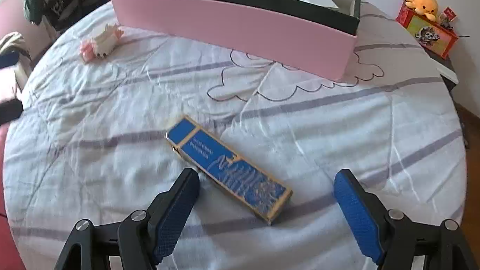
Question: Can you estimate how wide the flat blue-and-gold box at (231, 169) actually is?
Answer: 1.9 centimeters

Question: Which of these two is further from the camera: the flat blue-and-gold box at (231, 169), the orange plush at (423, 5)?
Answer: The orange plush

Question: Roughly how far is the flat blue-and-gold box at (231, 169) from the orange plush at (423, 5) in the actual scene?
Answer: 113.9 centimeters

